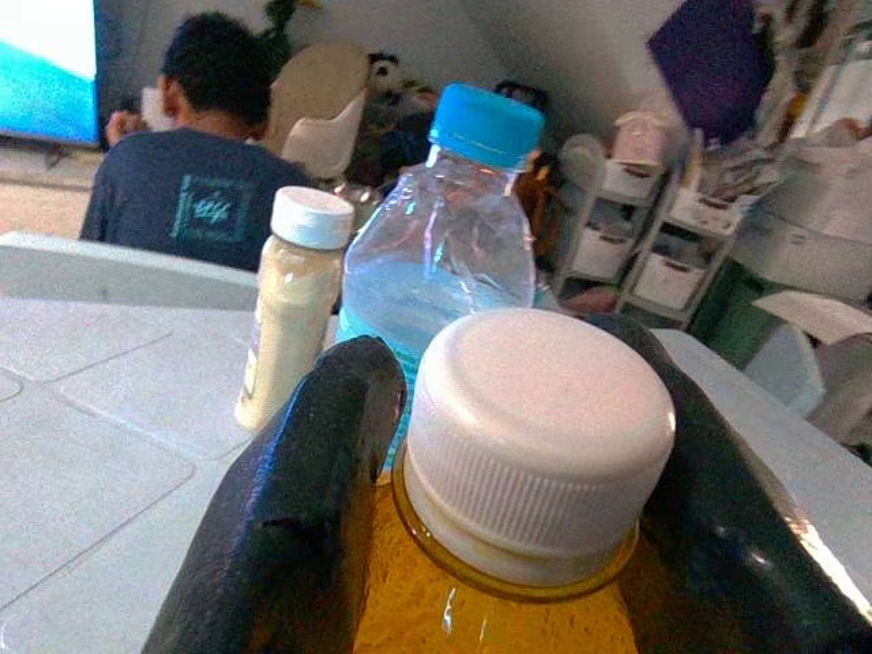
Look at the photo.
Give your best guess for how wide the white cap at x=542, y=423 is.
2.7 centimetres

What's the depth of the bottle at x=301, y=259 in this frame?
27.1 centimetres

Let me check the distance from the white cap at x=542, y=423 to the bottle at x=301, y=259.
23.3 centimetres

Tell me how far into the scene the white cap at x=542, y=423 sits, measured from the camera.
5.6 centimetres

